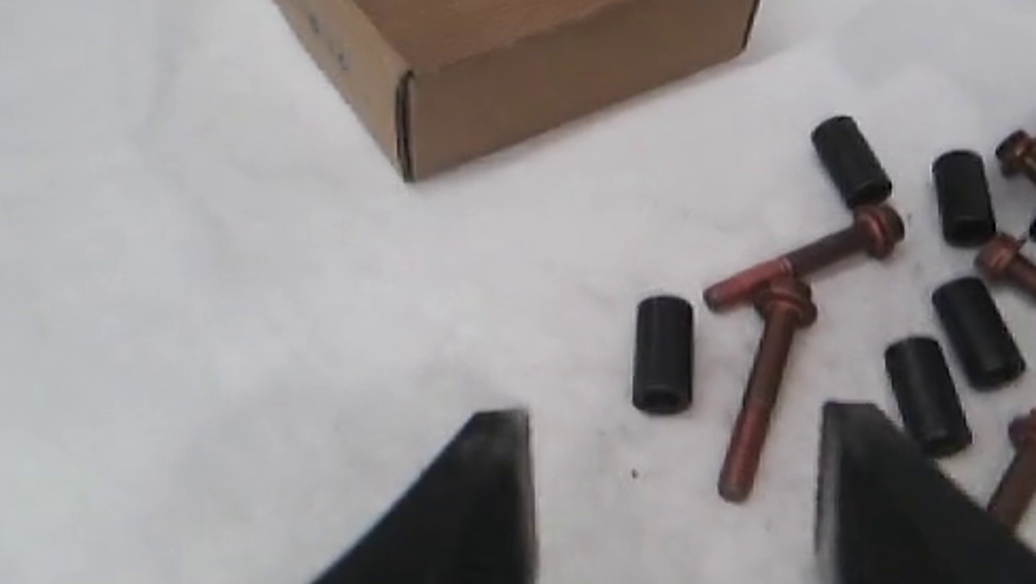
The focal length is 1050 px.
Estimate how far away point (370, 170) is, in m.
0.346
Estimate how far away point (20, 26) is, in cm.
36.7
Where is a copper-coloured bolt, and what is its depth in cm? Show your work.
Pixel: (871, 234)
Edge pixels: (712, 285), (902, 223)
Size in the image = √((902 − 712)² + (285 − 223)²) = 200 px
Real size ≈ 6.8 cm
Distance from the camera = focal length × real size ÷ size in the image = 1050 × 6.8 ÷ 200 = 35.7 cm
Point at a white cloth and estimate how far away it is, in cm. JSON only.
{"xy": [245, 330], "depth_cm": 30.0}
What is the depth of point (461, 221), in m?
0.338
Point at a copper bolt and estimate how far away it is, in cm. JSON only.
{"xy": [786, 308], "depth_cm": 32.1}
